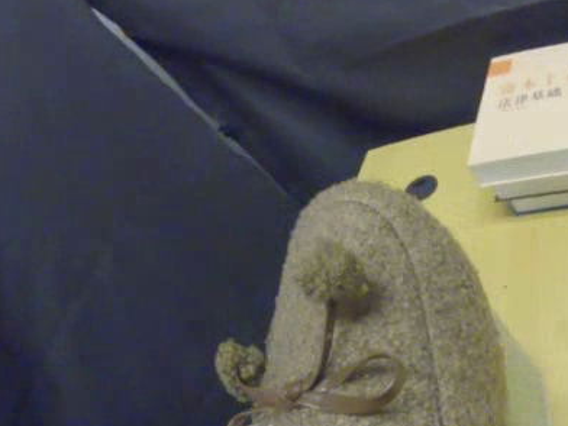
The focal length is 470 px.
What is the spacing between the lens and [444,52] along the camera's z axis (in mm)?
708

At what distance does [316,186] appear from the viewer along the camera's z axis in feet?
3.539

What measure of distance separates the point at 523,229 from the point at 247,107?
0.640 meters

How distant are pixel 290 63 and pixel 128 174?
387 millimetres

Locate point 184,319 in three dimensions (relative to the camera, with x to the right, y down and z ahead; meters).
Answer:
(-0.213, 0.231, 0.946)

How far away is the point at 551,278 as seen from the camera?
0.441m

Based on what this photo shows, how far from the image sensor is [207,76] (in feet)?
3.058

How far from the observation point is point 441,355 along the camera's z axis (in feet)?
0.450

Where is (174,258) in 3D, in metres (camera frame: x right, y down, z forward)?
(-0.227, 0.094, 0.957)

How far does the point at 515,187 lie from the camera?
0.492 metres

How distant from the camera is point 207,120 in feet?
3.336

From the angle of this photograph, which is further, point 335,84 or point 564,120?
point 335,84

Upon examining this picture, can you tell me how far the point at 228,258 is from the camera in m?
1.020

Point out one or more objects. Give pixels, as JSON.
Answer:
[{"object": "brown fleece shoe", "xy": [368, 358]}]

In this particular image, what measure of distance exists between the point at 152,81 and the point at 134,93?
0.166 ft

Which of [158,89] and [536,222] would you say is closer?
[536,222]

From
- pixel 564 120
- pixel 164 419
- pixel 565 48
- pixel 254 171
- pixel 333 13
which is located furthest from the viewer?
pixel 254 171

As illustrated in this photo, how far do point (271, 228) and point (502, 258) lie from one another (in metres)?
0.643
